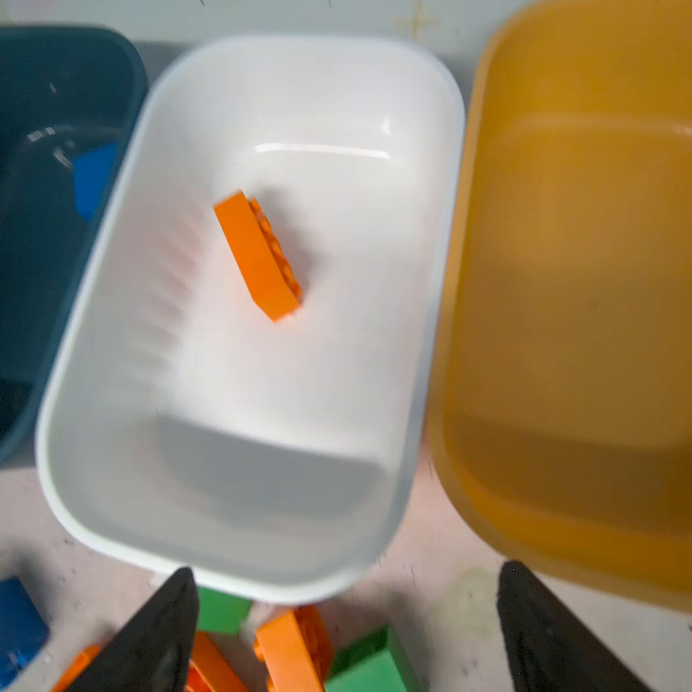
Operator: Is a rightward sweep from the image centre the one that risks meeting the green brick at (225, 611)?
Robot: no
Operator: Name the side of the green cube at (371, 666) where the green brick at (225, 611) isn't, right or left.
Robot: right
Operator: Splitting the photo down the middle, which half would be safe to throw away if the part of the yellow tub at (659, 412) is needed, right or left?
Robot: left
